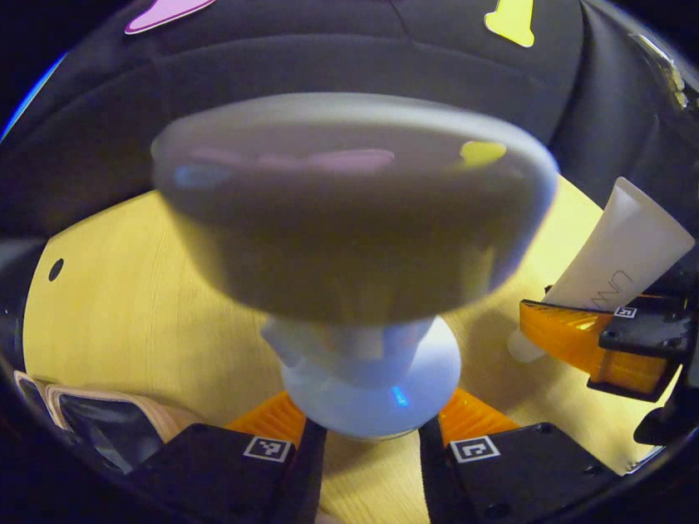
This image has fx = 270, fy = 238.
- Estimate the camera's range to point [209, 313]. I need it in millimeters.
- Roughly 237 mm.
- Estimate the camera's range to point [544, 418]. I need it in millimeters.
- Roughly 151 mm.
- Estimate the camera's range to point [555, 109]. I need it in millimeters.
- Roughly 411 mm.
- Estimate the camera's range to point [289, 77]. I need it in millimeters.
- Roughly 260 mm.
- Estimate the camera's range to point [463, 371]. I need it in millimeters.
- Roughly 194 mm.
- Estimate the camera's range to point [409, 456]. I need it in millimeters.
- Roughly 148 mm.
